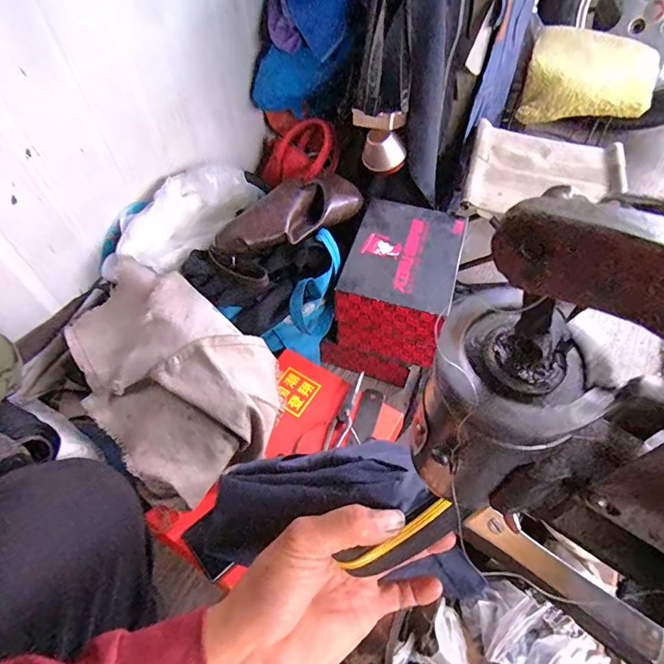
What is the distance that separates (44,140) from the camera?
1.709ft

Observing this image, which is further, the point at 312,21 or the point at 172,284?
the point at 312,21

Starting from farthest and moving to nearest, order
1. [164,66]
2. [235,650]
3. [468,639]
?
[164,66]
[468,639]
[235,650]

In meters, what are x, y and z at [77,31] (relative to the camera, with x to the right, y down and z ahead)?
(-0.273, -0.322, 0.476)

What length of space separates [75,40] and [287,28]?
1.103ft

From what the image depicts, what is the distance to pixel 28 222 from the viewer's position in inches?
22.07

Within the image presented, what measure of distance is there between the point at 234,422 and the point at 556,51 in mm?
875

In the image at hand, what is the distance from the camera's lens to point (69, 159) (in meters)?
0.56

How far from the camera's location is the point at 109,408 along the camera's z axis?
57.8 cm

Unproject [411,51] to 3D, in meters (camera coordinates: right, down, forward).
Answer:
(0.107, -0.376, 0.595)

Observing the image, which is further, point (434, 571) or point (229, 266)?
point (229, 266)

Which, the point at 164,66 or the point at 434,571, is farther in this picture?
the point at 164,66

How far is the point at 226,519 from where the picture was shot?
340 mm

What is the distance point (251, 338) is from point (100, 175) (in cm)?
31.2

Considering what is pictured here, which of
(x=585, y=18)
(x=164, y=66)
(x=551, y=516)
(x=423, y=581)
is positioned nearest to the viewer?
(x=551, y=516)

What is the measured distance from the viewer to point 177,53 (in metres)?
0.62

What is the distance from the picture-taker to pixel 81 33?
0.48 m

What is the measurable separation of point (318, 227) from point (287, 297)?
0.11 meters

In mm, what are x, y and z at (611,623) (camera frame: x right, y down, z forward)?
(154, 161, 244)

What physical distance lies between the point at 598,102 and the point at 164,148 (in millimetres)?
767

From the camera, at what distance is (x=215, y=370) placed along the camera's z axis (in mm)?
555

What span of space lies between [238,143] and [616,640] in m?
0.83

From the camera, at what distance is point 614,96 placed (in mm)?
802
